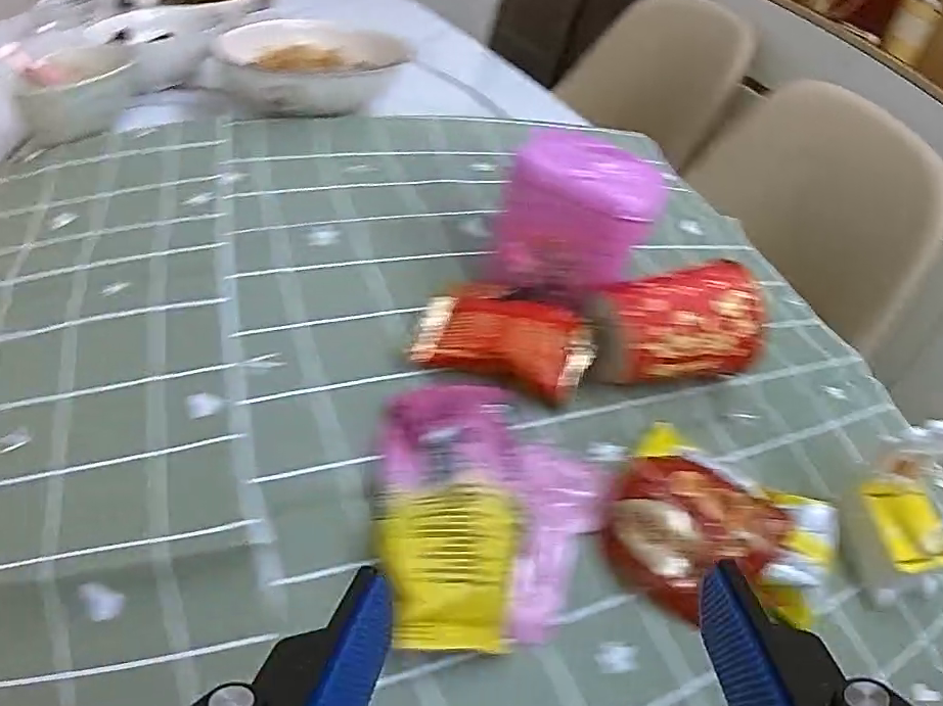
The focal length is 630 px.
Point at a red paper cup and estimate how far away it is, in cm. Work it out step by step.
Location: (686, 332)
Edges: (670, 272), (681, 383)
Apparent span = sqrt((681 - 670)^2 + (383 - 272)^2) = 112 px
Physical span: about 6.0 cm
Distance from the camera = focal length * physical span / apparent span = 630 * 6.0 / 112 = 33.8 cm
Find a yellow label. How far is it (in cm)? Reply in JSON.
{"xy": [895, 522], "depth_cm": 29.7}
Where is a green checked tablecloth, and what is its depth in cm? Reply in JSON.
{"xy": [37, 408], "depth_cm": 22.4}
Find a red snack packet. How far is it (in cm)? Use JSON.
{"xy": [677, 536], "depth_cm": 26.0}
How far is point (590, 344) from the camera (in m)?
0.325
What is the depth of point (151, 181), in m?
0.350
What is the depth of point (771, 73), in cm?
106.0
